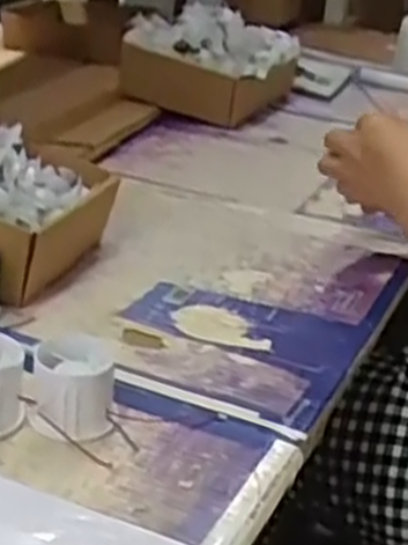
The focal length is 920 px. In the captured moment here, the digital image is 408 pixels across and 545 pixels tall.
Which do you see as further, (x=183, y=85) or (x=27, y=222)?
(x=183, y=85)

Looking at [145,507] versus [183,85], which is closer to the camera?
[145,507]

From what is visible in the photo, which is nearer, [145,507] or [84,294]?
[145,507]

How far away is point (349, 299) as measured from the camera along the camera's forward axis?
2.629 feet

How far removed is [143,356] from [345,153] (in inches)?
10.80

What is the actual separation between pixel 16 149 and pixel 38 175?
0.031m

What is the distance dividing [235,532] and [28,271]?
0.295 metres

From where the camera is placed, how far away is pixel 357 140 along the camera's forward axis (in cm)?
80.0

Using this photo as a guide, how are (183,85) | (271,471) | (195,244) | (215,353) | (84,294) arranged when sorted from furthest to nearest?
(183,85) → (195,244) → (84,294) → (215,353) → (271,471)

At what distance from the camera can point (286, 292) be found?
80.8 cm

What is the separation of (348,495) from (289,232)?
0.266 m

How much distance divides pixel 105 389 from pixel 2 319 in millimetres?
155

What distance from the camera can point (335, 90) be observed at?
4.634 ft

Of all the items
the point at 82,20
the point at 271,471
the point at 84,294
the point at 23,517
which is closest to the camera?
the point at 23,517

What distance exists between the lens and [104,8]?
4.892 feet

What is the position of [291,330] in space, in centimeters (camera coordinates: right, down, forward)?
(7.0, 4.6, 73.3)

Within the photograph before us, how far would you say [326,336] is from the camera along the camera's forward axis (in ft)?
2.408

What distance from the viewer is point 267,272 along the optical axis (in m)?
0.836

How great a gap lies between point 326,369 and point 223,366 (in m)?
0.077

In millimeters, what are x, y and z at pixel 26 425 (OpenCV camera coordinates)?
(-115, 98, 583)

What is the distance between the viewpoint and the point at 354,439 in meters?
0.822

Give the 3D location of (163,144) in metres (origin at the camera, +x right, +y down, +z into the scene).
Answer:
(-0.049, -0.154, 1.137)

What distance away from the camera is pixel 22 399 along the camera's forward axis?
583 mm
